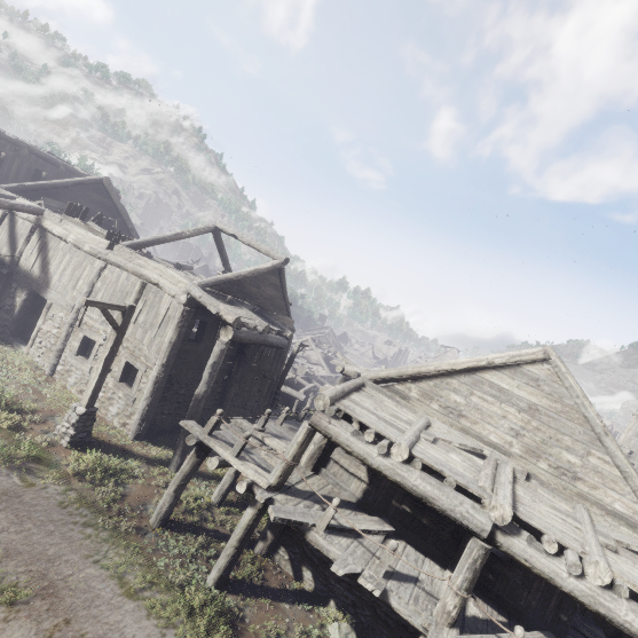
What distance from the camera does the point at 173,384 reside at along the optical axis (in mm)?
14486

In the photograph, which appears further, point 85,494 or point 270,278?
point 270,278

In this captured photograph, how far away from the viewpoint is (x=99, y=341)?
1470 cm

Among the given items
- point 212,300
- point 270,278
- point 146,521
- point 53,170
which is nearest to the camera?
point 146,521

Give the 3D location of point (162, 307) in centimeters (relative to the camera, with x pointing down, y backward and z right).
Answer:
(-38, -1415, -586)

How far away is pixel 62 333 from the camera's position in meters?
15.3

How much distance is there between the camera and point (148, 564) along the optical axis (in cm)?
882

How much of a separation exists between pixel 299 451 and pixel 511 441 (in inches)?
219

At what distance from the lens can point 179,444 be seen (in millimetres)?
12579

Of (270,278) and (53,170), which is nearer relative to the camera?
(270,278)

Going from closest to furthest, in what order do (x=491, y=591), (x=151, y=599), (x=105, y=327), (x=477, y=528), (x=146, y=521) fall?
(x=477, y=528) < (x=151, y=599) < (x=491, y=591) < (x=146, y=521) < (x=105, y=327)

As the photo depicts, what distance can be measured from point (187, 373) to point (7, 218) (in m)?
12.0

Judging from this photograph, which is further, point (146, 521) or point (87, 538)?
point (146, 521)

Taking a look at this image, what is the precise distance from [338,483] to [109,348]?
8.09 m

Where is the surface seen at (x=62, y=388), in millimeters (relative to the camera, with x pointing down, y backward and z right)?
(2759, -14648, -9889)

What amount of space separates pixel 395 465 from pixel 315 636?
4.96 meters

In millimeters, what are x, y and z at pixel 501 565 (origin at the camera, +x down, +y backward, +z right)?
(6096, -8567, 4505)

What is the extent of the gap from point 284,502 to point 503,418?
608cm

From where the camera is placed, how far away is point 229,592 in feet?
29.8

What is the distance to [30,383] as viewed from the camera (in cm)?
1411

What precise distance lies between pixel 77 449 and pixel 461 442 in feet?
37.7

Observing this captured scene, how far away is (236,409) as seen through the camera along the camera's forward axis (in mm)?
19434

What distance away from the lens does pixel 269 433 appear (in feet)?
40.3
